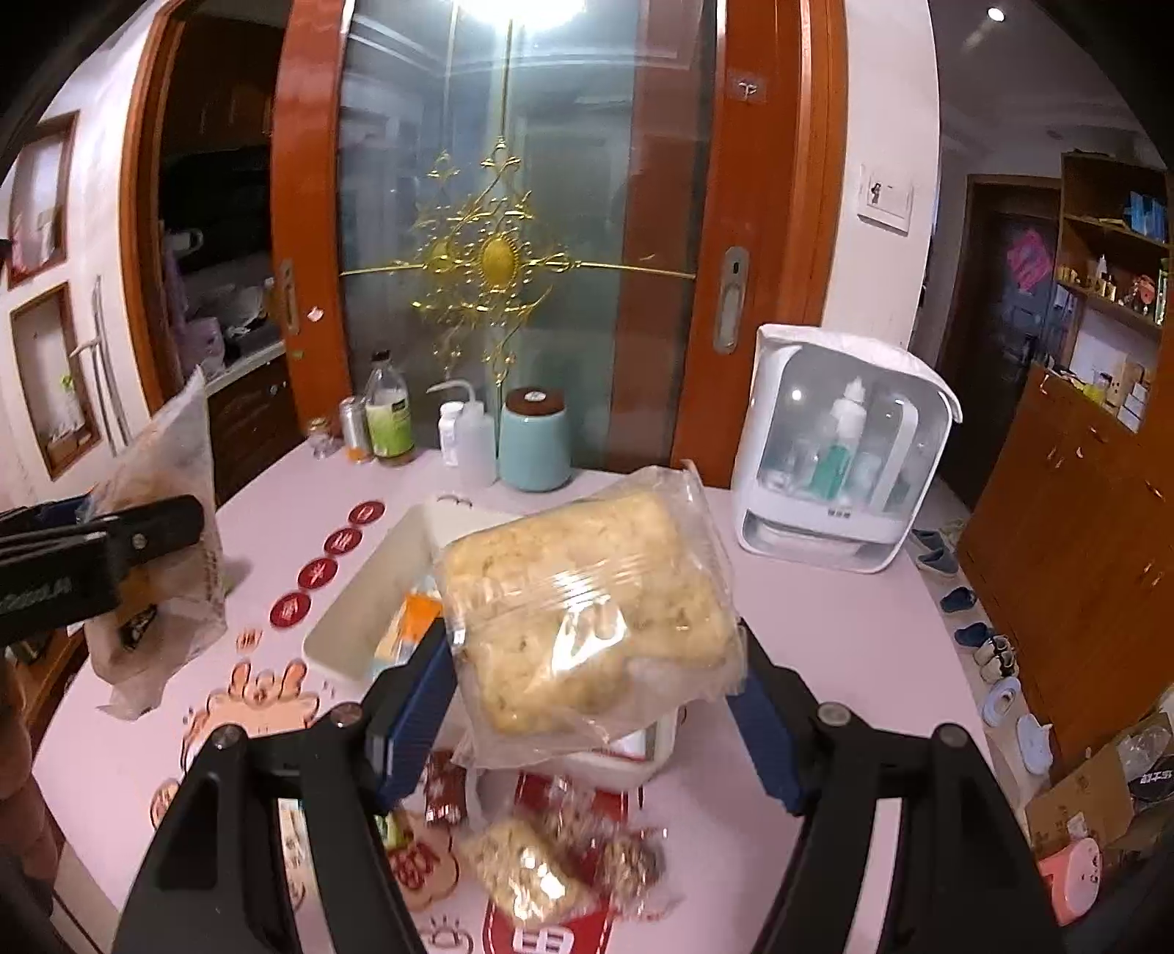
| direct distance the white dispenser cabinet located at 844,448–the white bin located at 382,580 | 557 mm |
| true distance the teal canister located at 534,441 to the orange packet located at 415,617 | 323 mm |
| the teal canister real width | 100 mm |
| depth order the puffed rice cake packet located at 588,610 vs the white dispenser cabinet - farther | the white dispenser cabinet |
